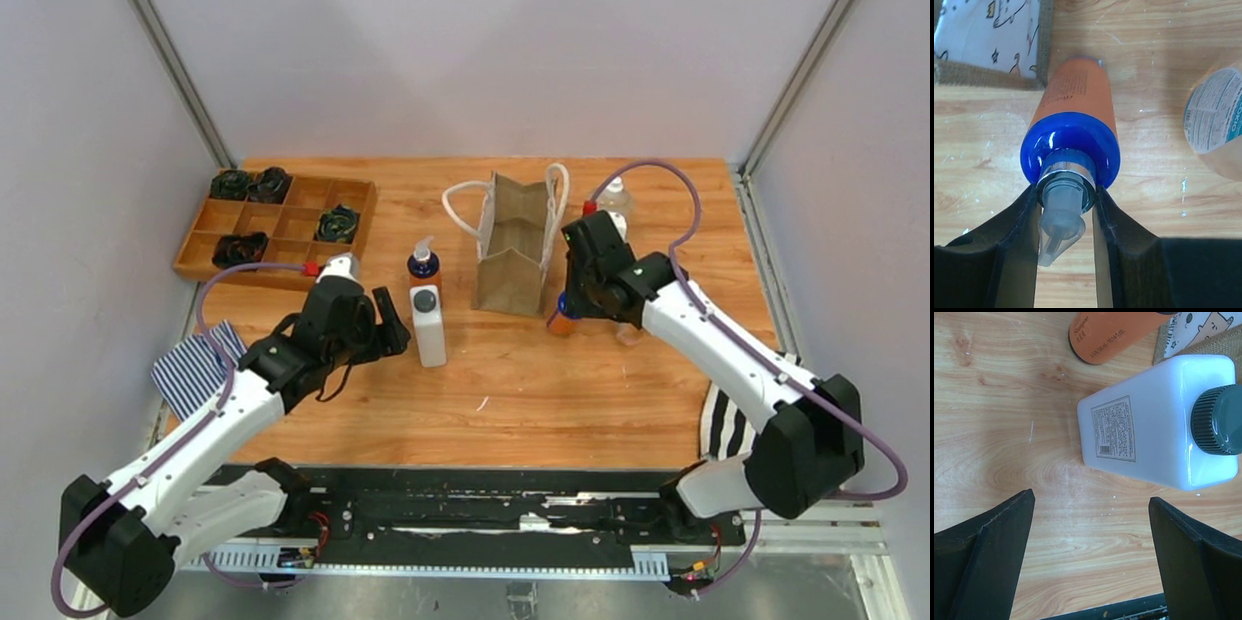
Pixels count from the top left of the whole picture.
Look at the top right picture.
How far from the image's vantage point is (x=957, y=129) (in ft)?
0.939

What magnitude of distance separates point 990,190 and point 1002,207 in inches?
0.90

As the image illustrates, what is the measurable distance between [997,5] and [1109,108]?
0.090m

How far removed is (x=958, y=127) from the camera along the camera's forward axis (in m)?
0.285

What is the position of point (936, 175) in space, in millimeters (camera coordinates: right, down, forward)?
(-171, 25, 300)

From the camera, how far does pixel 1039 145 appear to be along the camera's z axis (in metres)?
0.146

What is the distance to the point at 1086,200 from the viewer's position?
127mm

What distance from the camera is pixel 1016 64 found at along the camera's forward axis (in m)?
0.214

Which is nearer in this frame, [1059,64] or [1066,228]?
[1066,228]

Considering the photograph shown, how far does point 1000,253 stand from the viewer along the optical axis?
61 millimetres

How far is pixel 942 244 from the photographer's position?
12.60 inches

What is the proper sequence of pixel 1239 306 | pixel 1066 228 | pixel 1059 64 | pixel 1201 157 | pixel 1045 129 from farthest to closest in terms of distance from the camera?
pixel 1059 64
pixel 1201 157
pixel 1045 129
pixel 1066 228
pixel 1239 306

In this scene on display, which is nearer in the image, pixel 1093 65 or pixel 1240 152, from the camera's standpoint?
pixel 1240 152

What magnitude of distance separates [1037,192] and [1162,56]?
19.6 centimetres

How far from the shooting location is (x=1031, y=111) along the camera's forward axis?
27.7cm

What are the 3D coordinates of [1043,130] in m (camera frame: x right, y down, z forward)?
(-0.024, -0.012, 0.144)

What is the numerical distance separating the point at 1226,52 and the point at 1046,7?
173 millimetres
